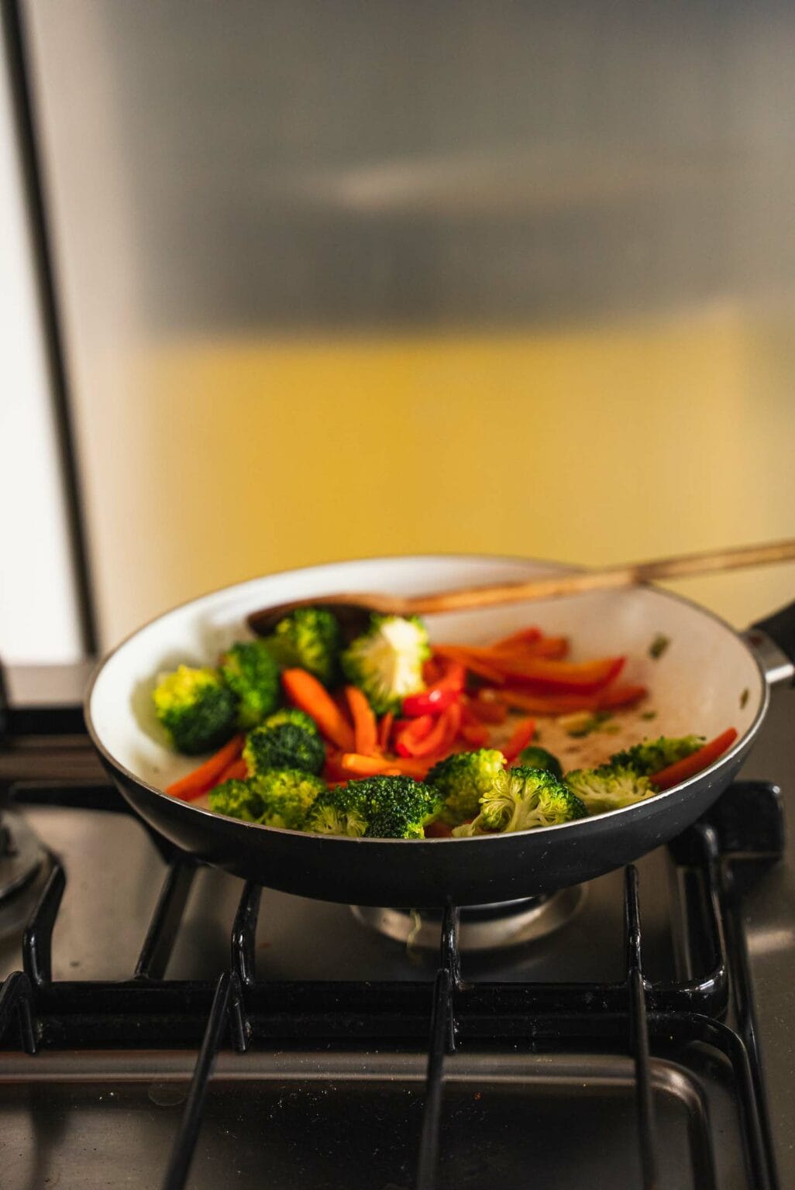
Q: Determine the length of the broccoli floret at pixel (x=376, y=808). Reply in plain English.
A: Best guess, 5.0 cm.
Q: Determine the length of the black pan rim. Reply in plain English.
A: Best guess, 25.8 cm.
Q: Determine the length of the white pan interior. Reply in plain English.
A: Best guess, 30.3 cm.
